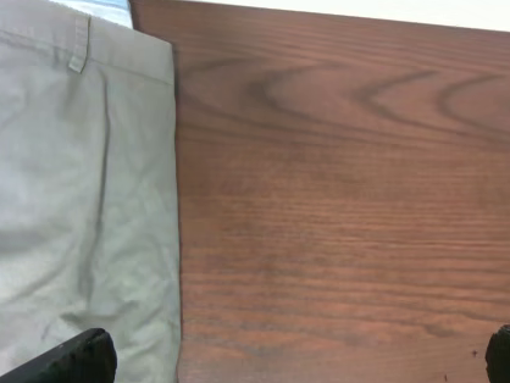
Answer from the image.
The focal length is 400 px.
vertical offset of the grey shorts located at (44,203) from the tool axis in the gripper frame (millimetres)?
Down 54 millimeters

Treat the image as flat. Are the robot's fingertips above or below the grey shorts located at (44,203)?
Below

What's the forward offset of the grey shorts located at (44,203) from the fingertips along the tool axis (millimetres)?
About 195 millimeters

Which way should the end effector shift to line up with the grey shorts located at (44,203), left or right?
Left

